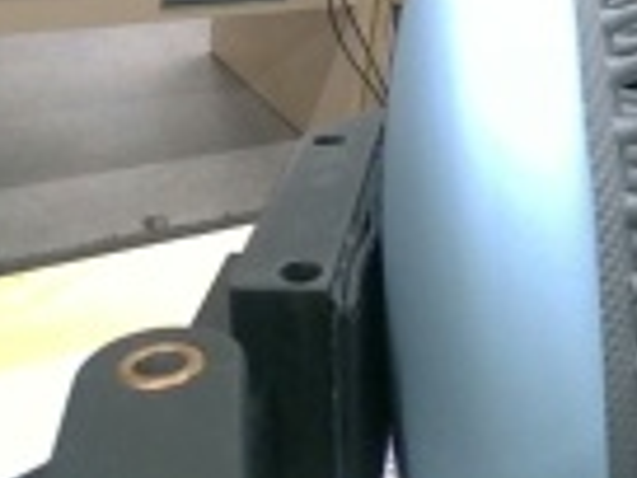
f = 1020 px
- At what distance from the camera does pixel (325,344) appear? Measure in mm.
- 79 mm
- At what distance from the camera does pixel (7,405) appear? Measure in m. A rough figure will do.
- 0.43 m
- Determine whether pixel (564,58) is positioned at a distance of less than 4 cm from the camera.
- no
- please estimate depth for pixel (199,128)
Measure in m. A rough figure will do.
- 1.98 m
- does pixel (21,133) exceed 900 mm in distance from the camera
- yes
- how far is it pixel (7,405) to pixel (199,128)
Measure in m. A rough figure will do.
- 1.57 m
